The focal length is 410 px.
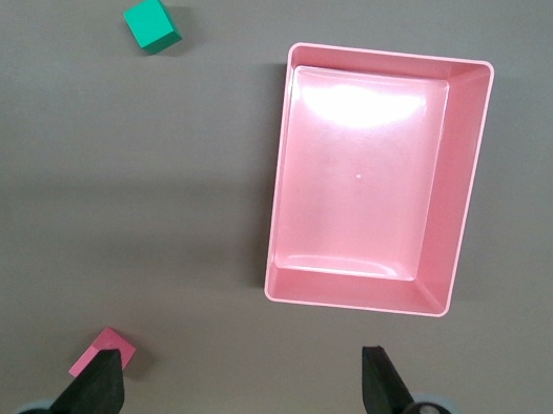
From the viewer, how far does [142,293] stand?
642 millimetres

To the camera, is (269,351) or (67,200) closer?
(67,200)

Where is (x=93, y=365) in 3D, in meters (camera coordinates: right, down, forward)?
(-0.061, 0.052, 0.132)

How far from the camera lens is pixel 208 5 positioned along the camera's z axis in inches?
21.89

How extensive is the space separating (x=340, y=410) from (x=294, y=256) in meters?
0.280

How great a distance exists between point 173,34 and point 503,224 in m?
0.545

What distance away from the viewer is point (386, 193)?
1.982 feet

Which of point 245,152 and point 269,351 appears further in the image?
point 269,351

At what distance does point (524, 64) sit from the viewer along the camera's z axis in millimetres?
566

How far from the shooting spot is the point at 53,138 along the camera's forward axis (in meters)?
0.594

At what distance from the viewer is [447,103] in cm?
57.7

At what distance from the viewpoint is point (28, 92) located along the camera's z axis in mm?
581

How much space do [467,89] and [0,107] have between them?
657mm

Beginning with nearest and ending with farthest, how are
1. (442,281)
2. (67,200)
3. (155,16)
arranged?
(155,16)
(442,281)
(67,200)

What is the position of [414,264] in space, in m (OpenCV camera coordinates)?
(0.211, 0.088, 0.625)

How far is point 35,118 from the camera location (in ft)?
1.930

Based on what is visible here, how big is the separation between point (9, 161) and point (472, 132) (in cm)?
65.4

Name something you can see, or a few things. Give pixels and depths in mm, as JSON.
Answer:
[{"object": "pink bin", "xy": [372, 192], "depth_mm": 604}]
